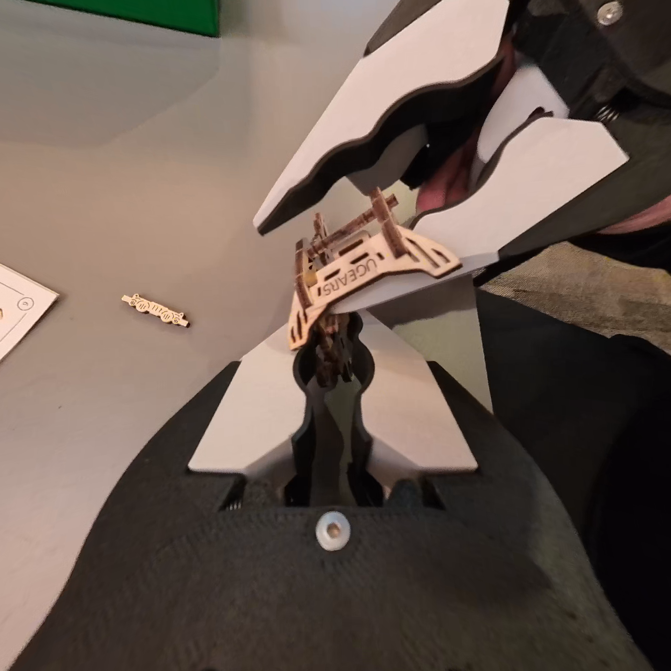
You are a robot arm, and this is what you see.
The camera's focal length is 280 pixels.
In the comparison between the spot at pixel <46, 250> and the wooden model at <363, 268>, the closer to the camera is the wooden model at <363, 268>.
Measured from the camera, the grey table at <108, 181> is 154 mm away.
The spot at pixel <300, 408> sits 77 mm from the camera.
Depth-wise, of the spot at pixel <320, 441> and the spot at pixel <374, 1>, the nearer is the spot at pixel <320, 441>.
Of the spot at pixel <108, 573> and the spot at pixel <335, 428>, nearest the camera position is the spot at pixel <108, 573>.
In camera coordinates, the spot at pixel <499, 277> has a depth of 1099 mm.
